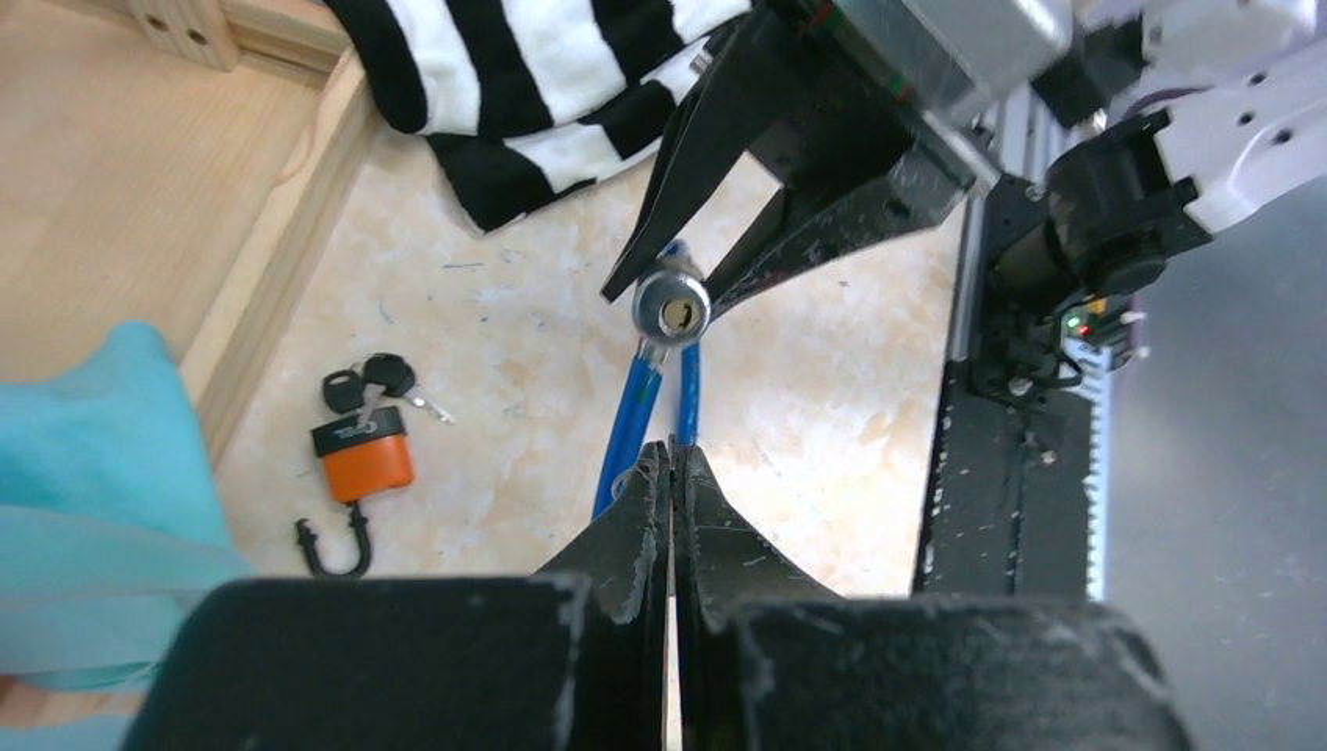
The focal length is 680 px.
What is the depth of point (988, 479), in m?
0.457
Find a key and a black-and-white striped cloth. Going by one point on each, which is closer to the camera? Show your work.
Key: at (393, 371), depth ≈ 37.9 cm
Black-and-white striped cloth: at (537, 85), depth ≈ 45.8 cm
Compare the depths: 37.9 < 45.8
Closer: key
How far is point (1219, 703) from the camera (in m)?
0.438
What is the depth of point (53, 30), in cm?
40.9
